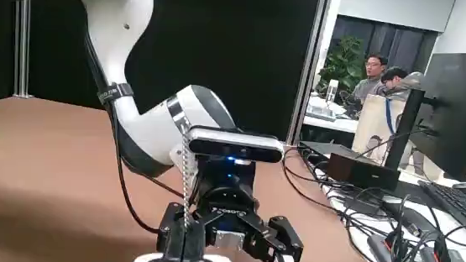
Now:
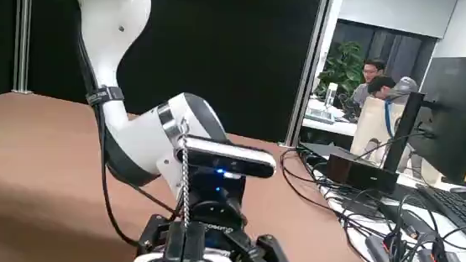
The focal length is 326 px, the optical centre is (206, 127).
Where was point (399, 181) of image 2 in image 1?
[401, 178]
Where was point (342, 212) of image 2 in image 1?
[344, 211]
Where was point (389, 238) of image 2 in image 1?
[391, 236]
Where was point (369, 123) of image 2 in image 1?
[370, 120]
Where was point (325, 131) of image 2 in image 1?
[326, 128]
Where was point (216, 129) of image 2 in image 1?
moved
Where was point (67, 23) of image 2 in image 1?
[66, 27]
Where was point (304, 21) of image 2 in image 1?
[303, 19]
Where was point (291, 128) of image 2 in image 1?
[293, 126]
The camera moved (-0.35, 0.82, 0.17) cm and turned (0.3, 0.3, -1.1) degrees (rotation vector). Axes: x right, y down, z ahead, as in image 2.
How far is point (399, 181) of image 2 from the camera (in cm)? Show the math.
Same point in image 1: (401, 178)
Lens distortion: small
Corrected for the turn = (401, 178) rotated by (-0.3, -0.3, 1.1) degrees = (398, 183)
Parallax in y = 183 - 181 = 2 px, too small to triangulate
Depth by eye ≈ 122.2 cm
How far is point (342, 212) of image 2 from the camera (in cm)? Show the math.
Same point in image 1: (344, 211)
Lens distortion: small
Corrected for the turn = (344, 211) rotated by (-0.3, -0.3, 1.1) degrees = (341, 215)
Parallax in y = 215 - 212 = 3 px, too small to triangulate
Depth by eye ≈ 82.6 cm
